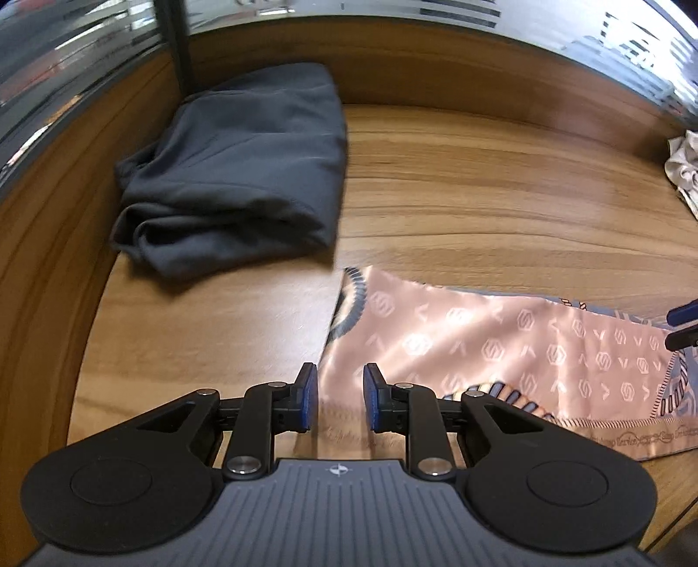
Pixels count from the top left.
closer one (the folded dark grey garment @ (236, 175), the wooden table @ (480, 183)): the folded dark grey garment
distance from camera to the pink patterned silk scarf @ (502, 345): 204mm
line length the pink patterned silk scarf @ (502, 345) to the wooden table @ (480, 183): 185mm
